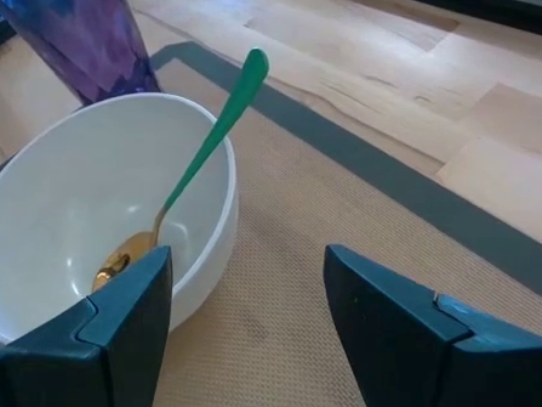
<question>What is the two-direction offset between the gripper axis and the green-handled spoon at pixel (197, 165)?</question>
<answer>Left 0.9 in / up 0.0 in.</answer>
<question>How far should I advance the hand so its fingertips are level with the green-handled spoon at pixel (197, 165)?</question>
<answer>About 3.8 in.</answer>
